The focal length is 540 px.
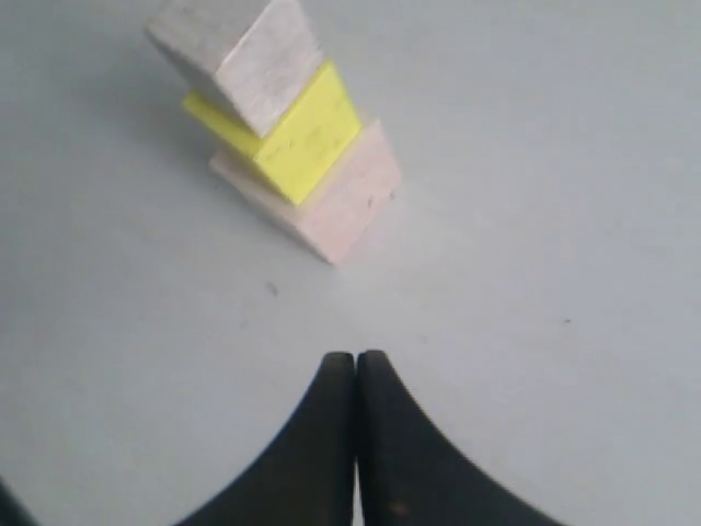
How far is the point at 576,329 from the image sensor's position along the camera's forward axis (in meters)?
0.324

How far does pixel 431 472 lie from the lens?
0.072 metres

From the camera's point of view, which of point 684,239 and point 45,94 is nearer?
point 684,239

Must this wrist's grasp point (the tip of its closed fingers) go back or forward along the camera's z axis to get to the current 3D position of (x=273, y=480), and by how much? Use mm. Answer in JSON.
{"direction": "back", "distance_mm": 50}

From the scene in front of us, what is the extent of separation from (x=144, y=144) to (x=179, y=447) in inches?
10.11

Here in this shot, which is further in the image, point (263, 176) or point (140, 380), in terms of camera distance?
point (140, 380)

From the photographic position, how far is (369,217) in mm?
383

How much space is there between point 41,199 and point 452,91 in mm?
371

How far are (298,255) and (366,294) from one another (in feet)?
0.199

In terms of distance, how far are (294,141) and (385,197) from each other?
12.0 cm

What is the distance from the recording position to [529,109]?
379 mm

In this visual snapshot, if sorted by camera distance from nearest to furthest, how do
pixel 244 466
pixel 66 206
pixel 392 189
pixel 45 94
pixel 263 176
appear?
pixel 263 176 < pixel 244 466 < pixel 392 189 < pixel 66 206 < pixel 45 94

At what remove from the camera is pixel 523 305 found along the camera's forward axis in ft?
1.108

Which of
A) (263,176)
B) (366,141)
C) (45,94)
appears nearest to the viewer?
(263,176)

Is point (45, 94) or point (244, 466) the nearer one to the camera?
point (244, 466)

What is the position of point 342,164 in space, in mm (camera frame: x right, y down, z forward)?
(-4, -45, 316)

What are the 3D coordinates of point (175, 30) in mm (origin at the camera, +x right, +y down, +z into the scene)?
(-74, -91, 234)

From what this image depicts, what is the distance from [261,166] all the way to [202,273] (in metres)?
0.171

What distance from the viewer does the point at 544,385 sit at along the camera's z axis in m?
0.319

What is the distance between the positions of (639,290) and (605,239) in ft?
0.119

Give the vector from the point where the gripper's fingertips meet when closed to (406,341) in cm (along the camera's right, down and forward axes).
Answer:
(3.6, 3.2, 23.1)

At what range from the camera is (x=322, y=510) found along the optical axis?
63 millimetres

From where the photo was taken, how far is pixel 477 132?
0.385 meters

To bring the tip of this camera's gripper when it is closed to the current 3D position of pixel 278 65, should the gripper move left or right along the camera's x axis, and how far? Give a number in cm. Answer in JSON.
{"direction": "left", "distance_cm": 3.4}

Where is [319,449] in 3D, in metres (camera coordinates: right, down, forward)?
(-0.004, 0.030, 0.078)

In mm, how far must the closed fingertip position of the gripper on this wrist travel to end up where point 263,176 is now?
192

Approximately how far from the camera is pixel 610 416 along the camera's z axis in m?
0.305
